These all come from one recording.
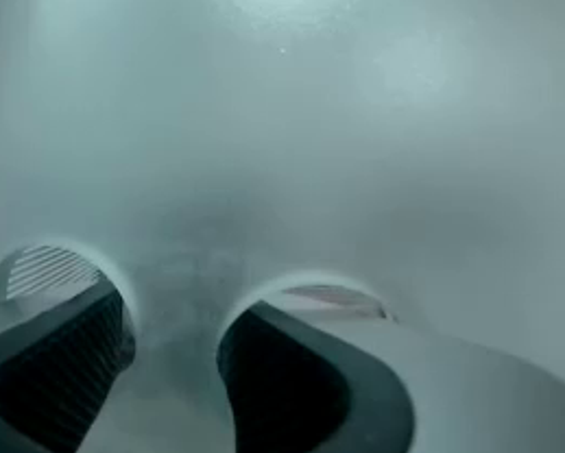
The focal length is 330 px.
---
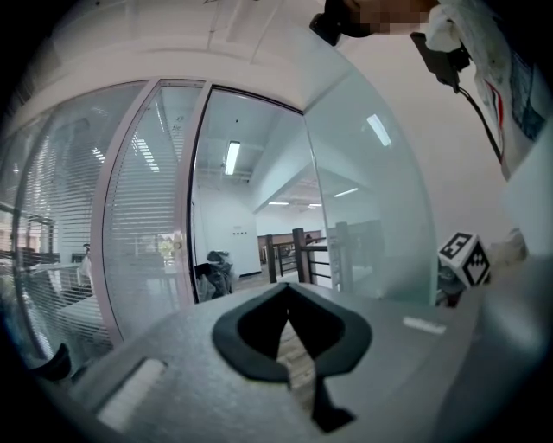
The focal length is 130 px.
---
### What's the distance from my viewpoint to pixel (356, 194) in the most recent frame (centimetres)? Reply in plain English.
72.8 cm, roughly.

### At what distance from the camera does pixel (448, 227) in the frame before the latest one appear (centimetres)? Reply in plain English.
I'd estimate 12.4 cm.

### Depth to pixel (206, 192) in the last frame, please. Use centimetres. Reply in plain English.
Maybe 355.7 cm.

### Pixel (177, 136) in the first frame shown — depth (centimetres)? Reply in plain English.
Estimated at 9.8 cm.

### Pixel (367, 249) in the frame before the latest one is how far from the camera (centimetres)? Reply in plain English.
11.9 cm.

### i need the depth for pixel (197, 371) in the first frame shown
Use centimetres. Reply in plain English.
12.1 cm.

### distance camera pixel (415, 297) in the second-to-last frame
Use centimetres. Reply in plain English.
Around 12.9 cm.

